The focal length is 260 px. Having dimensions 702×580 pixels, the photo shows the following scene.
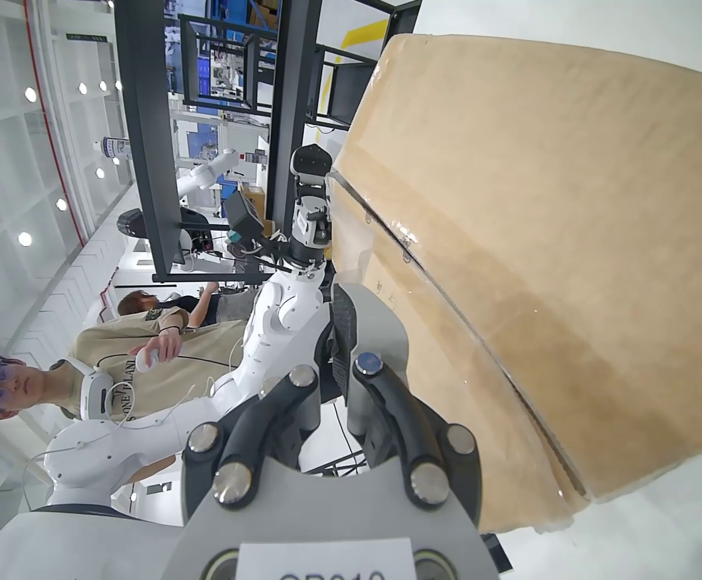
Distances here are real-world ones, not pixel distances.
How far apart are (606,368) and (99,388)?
1003mm

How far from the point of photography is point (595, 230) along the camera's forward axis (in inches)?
3.98

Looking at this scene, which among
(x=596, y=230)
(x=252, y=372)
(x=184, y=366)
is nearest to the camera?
(x=596, y=230)

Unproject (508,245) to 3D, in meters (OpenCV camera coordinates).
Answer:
(0.086, -0.021, 0.134)

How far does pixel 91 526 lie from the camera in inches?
12.04

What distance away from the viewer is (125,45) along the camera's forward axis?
1.331 feet

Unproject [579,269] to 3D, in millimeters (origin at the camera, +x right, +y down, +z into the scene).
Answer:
(101, -6, 107)

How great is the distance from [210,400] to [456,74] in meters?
0.629

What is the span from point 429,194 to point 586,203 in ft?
0.305

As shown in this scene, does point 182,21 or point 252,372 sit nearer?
point 252,372

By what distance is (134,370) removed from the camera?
72.1 cm

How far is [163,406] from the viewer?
66.2cm

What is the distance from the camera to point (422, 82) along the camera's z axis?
0.184 metres

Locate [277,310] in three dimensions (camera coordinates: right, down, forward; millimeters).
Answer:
(-106, 42, 432)

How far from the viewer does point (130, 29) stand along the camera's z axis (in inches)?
15.86

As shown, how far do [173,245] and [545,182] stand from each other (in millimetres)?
843

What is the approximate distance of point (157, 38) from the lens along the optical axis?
1.768 feet

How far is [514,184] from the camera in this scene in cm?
13.0

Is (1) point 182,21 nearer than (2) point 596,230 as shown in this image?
No

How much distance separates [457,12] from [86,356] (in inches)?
44.25

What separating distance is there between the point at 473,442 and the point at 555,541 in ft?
1.143

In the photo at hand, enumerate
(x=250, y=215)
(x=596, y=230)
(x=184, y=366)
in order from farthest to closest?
(x=184, y=366) → (x=250, y=215) → (x=596, y=230)

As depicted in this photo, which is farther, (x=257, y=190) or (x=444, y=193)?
(x=257, y=190)
